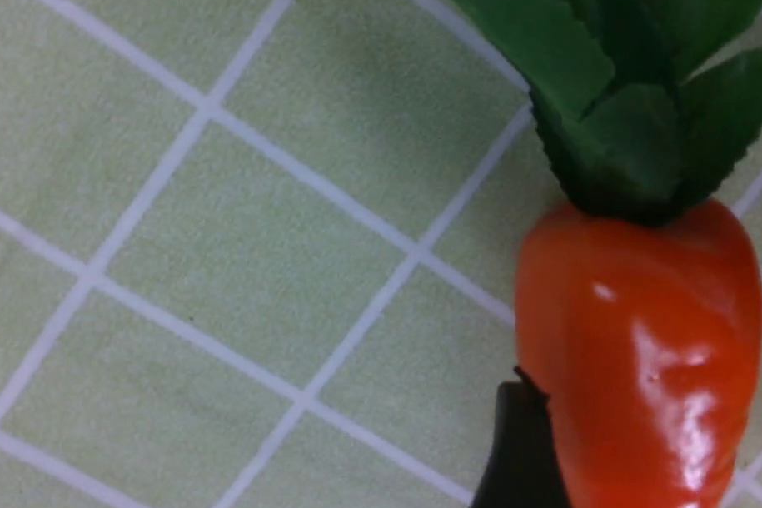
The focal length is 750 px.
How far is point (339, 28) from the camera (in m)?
0.14
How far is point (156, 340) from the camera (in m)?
0.14
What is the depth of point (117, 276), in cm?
14.1
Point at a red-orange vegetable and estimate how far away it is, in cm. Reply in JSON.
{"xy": [637, 356], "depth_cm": 11.4}
